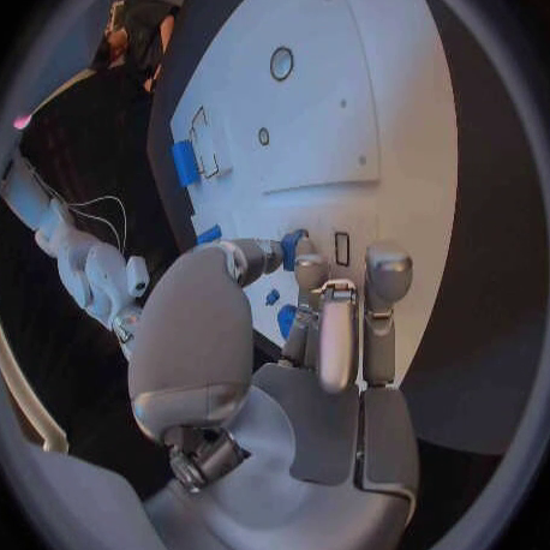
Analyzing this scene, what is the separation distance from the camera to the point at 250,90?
0.373 feet

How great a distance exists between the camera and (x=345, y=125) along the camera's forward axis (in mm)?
85

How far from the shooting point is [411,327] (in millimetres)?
118

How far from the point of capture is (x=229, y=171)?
0.184m

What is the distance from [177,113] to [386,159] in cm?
33.4

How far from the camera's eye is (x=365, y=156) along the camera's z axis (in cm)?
8.6

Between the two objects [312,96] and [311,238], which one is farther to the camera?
[311,238]

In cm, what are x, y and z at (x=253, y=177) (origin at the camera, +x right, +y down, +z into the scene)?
(-2.2, -8.3, 16.1)

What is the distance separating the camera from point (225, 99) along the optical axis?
13.7 centimetres

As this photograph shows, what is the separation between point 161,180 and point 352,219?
550 mm

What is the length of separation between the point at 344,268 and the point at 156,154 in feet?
1.823

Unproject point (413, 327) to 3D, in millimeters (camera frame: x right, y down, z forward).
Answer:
(127, 39, 116)

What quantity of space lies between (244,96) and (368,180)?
0.131m

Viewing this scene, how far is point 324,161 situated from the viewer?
0.105 m

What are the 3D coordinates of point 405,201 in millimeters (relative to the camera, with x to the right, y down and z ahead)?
(87, -39, 84)

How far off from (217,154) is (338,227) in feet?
0.489

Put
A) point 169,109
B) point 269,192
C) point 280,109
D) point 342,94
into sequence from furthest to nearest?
point 169,109 > point 269,192 > point 280,109 > point 342,94

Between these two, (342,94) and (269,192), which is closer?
(342,94)

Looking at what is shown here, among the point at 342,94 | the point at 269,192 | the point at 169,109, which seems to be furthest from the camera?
the point at 169,109

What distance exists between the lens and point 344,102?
78mm

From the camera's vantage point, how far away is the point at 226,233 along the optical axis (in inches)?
9.75

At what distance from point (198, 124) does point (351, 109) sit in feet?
0.599
